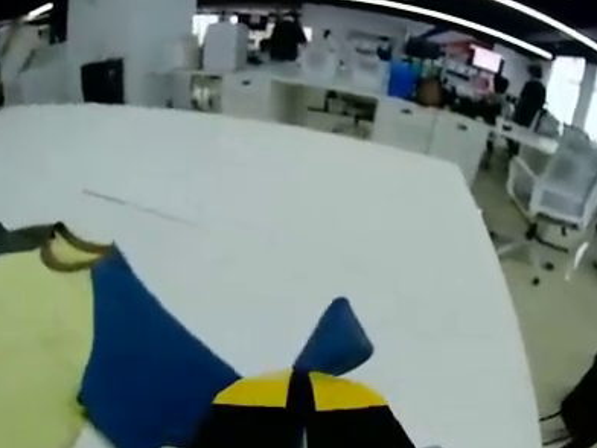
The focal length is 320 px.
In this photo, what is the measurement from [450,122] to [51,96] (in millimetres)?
3762

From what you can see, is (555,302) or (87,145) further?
(555,302)

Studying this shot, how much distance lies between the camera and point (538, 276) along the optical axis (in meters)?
1.737

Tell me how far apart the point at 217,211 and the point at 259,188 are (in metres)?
0.116

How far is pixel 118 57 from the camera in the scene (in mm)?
2342

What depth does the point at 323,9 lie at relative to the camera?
532.4 cm

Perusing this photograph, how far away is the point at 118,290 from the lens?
0.324m

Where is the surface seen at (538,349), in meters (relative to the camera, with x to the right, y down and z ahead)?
(1.226, 0.635, 1.221)

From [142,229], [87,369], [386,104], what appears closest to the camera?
[87,369]

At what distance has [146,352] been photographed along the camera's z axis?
264mm

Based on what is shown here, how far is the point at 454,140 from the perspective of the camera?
199.9 cm

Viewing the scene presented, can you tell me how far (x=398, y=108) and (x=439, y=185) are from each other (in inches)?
60.04

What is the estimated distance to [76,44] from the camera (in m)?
2.348

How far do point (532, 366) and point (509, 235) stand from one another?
1.249m

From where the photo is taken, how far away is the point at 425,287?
0.401 metres

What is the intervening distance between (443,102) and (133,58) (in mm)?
2640

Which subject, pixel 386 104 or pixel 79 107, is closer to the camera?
pixel 79 107

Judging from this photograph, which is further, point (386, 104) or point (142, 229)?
point (386, 104)

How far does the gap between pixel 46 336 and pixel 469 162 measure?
237.6 centimetres

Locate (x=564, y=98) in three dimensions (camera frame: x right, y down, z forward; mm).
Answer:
(4766, -2309, 4010)

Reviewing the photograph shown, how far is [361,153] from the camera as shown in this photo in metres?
0.852

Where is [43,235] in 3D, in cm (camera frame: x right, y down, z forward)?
(-38.8, 1.5, 37.9)

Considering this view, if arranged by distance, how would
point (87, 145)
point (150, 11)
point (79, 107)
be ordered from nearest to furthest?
point (87, 145) → point (79, 107) → point (150, 11)
